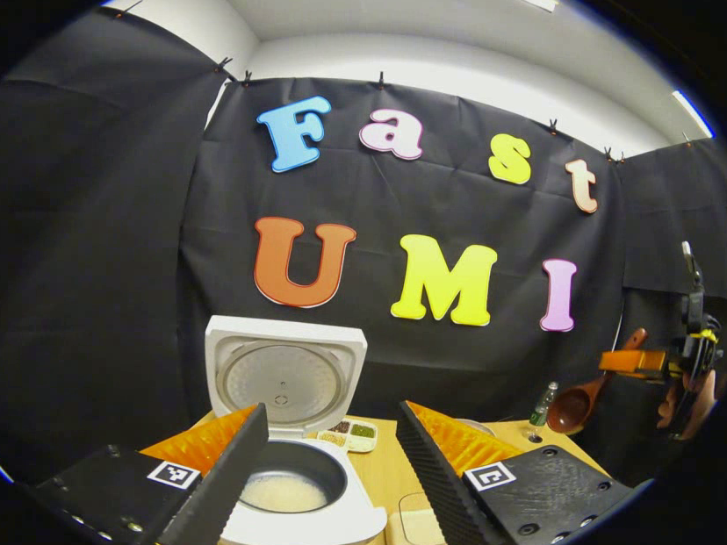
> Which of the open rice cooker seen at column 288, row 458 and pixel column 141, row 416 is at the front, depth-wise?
The open rice cooker seen at column 288, row 458.
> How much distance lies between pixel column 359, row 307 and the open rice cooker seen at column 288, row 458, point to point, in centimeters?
52.4cm.
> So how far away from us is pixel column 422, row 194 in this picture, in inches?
33.1in.
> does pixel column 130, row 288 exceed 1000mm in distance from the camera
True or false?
False.
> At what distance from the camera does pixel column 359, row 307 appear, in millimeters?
825mm.
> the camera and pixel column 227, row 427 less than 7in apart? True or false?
True.
